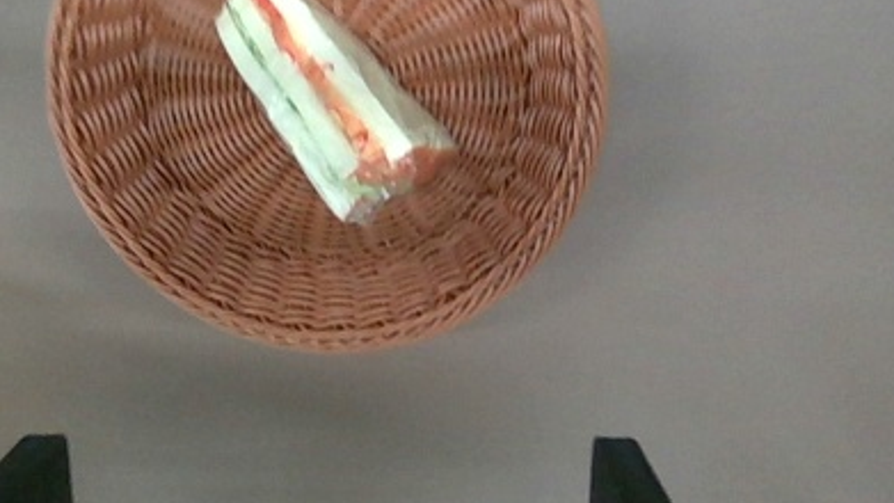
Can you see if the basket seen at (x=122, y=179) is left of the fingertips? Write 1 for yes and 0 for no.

1

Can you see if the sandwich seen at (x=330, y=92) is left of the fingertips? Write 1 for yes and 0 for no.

1

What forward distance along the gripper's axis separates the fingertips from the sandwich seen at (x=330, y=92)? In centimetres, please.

Roughly 26.8 centimetres.

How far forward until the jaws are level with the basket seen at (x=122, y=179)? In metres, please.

I'd say 0.341 metres.

